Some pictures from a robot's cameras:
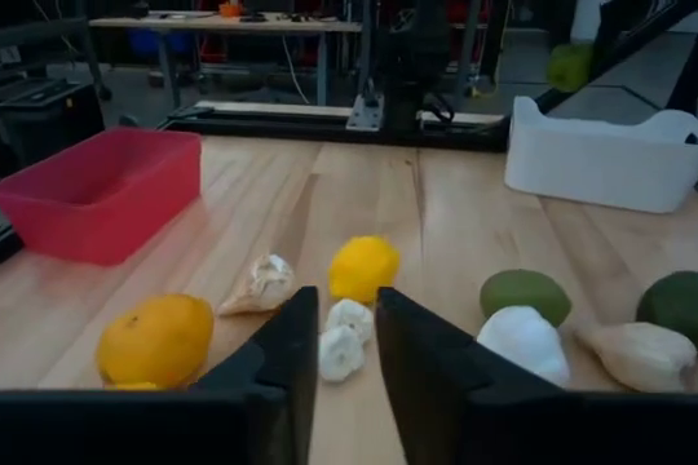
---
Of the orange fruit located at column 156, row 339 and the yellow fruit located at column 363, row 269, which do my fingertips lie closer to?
the orange fruit
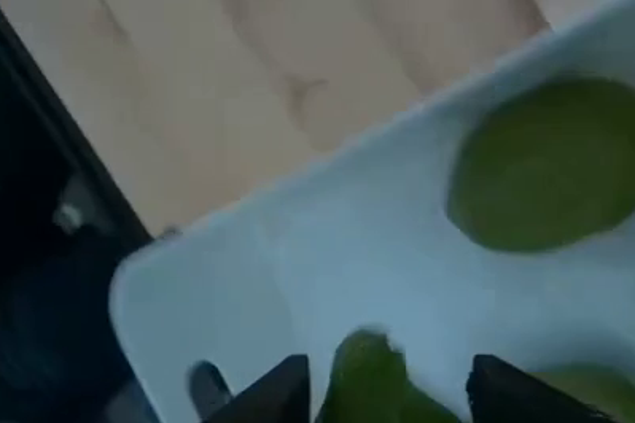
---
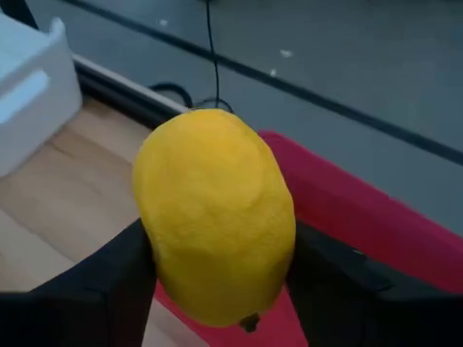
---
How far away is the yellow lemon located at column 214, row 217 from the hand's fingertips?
3.4 cm
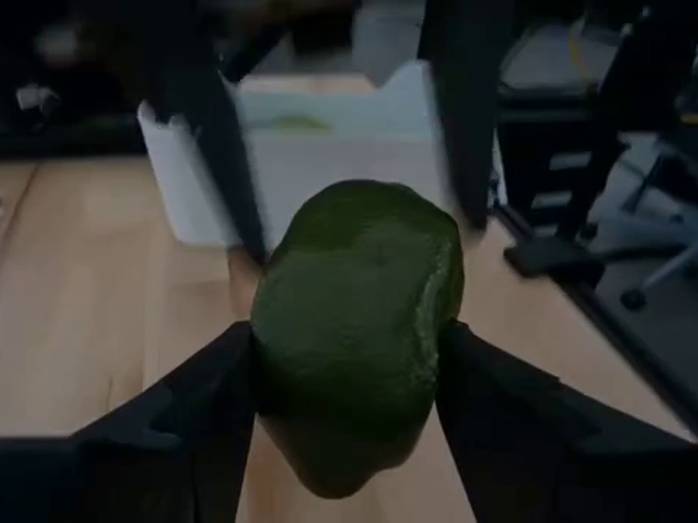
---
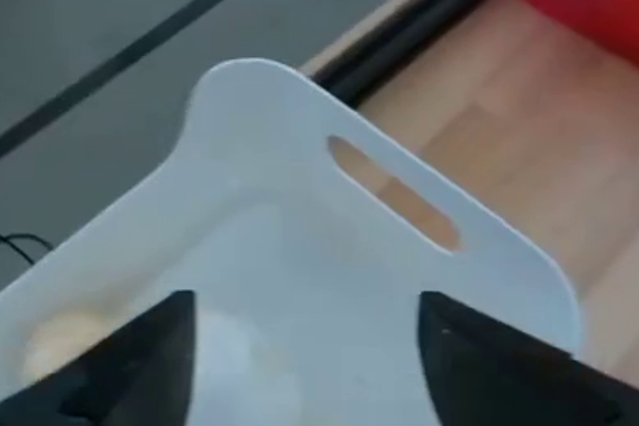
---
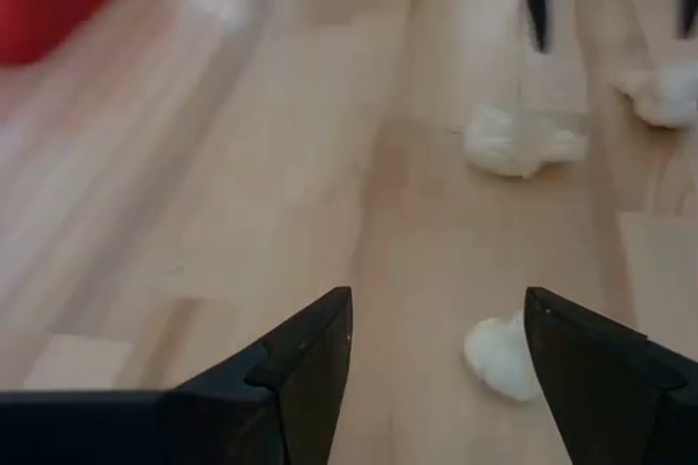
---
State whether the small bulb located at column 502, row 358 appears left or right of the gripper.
right
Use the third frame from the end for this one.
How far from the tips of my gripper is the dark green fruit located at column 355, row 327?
1.7 cm
